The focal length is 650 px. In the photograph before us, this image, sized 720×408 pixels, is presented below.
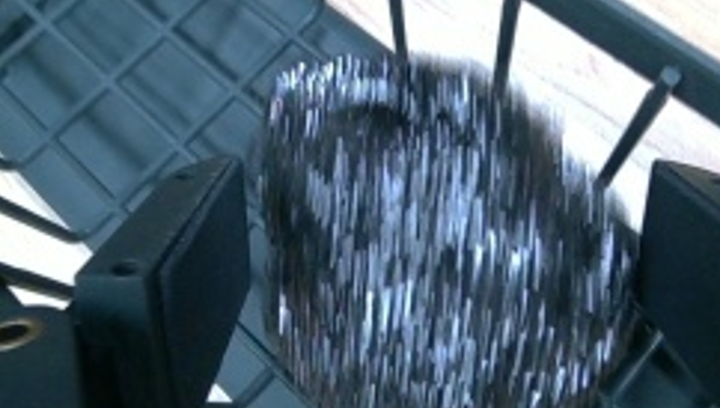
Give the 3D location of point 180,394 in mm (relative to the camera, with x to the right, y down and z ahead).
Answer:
(-20, 21, 73)

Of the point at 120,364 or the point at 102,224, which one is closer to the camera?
the point at 120,364

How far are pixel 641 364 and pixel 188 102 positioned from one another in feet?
0.43

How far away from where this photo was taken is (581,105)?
193 mm

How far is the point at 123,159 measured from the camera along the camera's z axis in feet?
0.60

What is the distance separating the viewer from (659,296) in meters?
0.09

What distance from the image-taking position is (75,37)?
19.2cm

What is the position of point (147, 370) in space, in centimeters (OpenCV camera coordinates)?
(-2.2, 1.7, 6.9)

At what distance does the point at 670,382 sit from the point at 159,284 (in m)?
0.11

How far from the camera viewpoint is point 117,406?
71 millimetres

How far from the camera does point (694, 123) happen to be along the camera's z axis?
186 mm

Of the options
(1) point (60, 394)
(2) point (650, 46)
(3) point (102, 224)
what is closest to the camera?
(1) point (60, 394)

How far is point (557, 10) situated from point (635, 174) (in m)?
0.10

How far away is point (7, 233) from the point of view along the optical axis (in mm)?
206

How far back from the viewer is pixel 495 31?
0.20 m

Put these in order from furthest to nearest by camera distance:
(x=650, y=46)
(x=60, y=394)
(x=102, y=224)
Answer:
(x=102, y=224) → (x=650, y=46) → (x=60, y=394)

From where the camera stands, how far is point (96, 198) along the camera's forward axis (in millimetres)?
184

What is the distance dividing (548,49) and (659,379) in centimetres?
10.7

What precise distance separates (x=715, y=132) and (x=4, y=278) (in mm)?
182

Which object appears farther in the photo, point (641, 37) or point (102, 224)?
point (102, 224)

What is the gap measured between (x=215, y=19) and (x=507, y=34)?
0.380ft

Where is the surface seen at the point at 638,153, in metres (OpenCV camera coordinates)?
(0.082, -0.015, 0.186)

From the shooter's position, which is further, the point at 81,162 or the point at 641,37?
the point at 81,162
